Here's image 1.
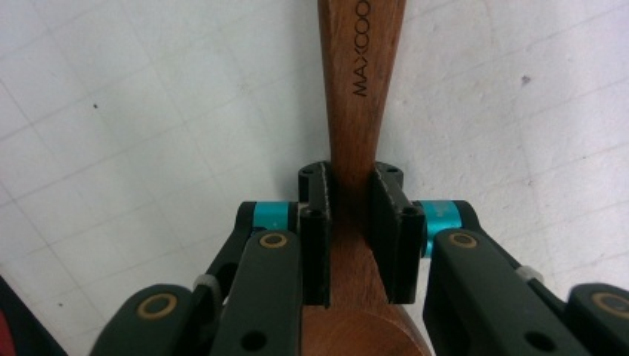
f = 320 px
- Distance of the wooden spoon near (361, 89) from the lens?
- About 7.5 centimeters.
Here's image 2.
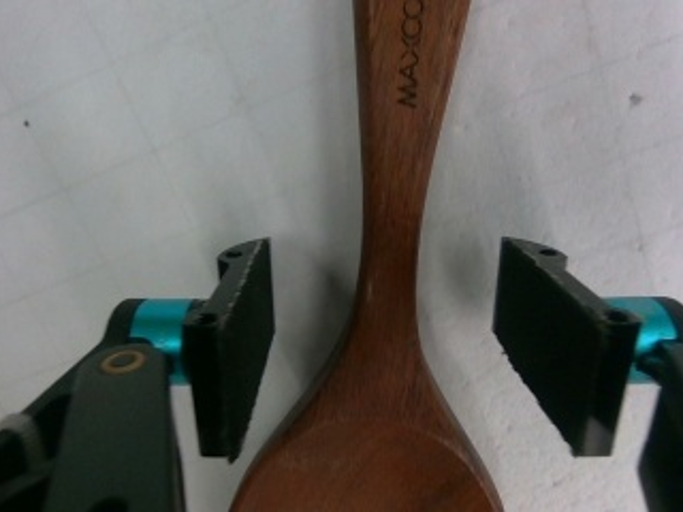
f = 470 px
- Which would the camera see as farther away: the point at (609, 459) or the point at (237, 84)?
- The point at (609, 459).
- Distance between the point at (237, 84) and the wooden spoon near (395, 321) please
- About 6.0 centimeters.
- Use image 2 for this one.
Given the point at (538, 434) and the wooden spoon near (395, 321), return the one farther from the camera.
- The point at (538, 434).
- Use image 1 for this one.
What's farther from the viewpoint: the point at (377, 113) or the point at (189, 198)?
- The point at (189, 198).
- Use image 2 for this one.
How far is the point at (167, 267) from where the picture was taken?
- About 11.1 centimeters.
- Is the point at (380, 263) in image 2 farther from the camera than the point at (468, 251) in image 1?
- Yes.
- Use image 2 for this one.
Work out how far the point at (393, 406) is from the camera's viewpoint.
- About 10.2 centimeters.
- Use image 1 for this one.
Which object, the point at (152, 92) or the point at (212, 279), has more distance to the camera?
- The point at (152, 92).
